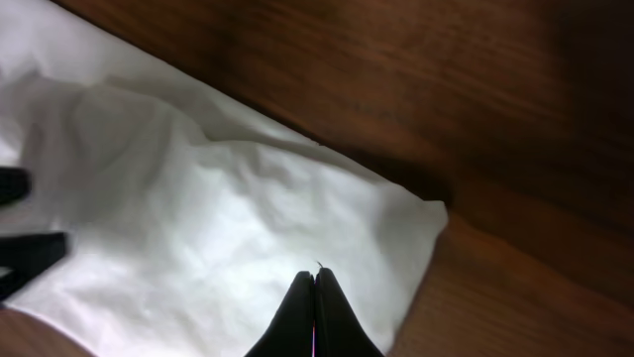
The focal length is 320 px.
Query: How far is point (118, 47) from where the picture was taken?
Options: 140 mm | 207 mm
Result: 207 mm
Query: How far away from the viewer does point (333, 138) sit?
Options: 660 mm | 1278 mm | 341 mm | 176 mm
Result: 176 mm
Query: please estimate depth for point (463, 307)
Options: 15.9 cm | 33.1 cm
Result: 15.9 cm
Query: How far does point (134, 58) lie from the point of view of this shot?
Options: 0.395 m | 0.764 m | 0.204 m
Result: 0.204 m
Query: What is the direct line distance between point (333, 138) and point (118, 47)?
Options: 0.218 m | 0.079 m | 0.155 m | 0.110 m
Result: 0.155 m
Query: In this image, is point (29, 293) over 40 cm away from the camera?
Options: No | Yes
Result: No
